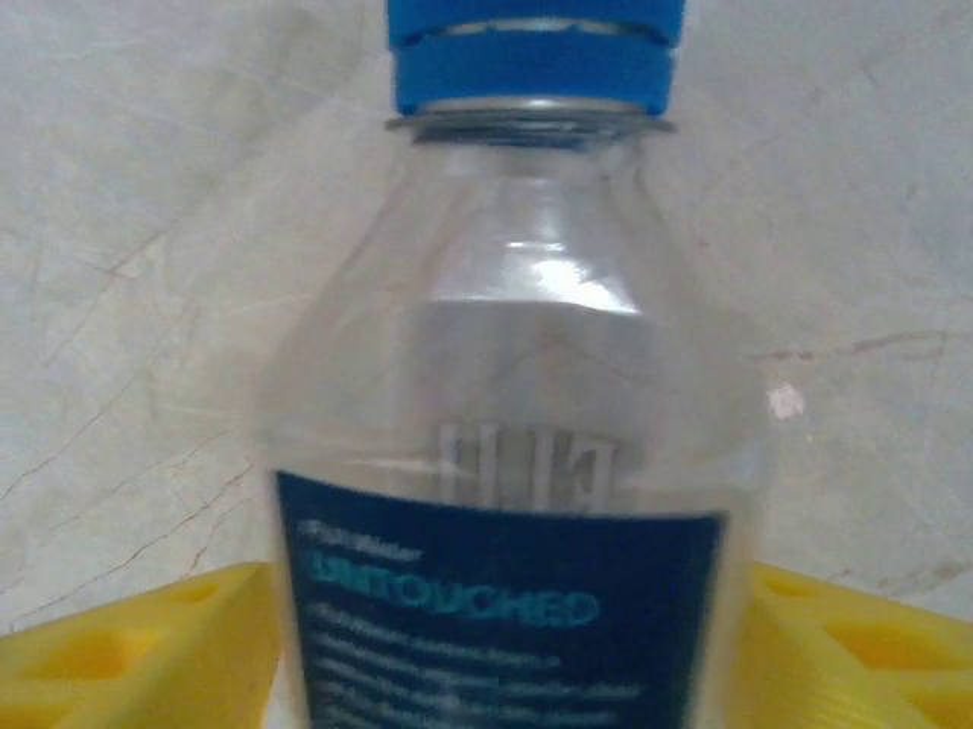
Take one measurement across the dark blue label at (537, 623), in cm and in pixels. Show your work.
Real span ≈ 4.5 cm
Edge pixels: (296, 600), (700, 639)
Apparent span = √((700 − 296)² + (639 − 600)²) = 406 px
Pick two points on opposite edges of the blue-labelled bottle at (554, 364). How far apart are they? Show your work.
Real span ≈ 8.3 cm
Edge pixels: (271, 364), (748, 364)
Apparent span = 748 − 271 = 477 px
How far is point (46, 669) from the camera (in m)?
0.064
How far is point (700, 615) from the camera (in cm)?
6.2
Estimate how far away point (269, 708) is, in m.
0.136
